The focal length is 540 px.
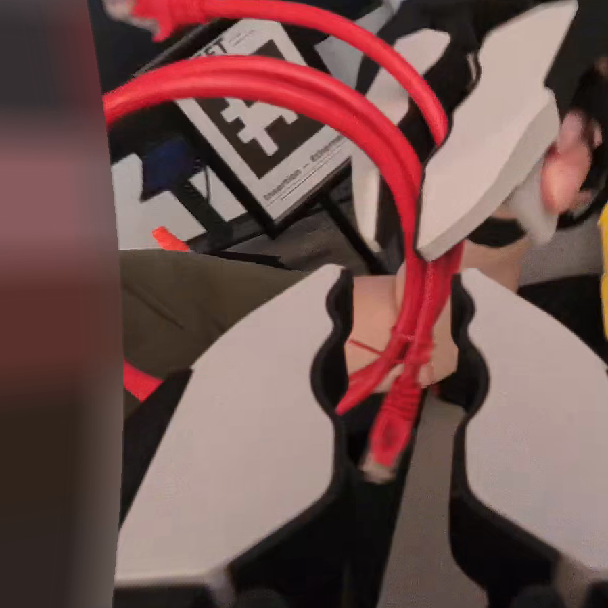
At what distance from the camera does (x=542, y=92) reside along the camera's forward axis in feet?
0.45

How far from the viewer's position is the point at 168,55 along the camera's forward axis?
0.88 metres

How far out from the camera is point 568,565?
0.194 feet

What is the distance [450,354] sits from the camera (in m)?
0.44

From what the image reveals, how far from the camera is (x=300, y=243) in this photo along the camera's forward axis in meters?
2.92
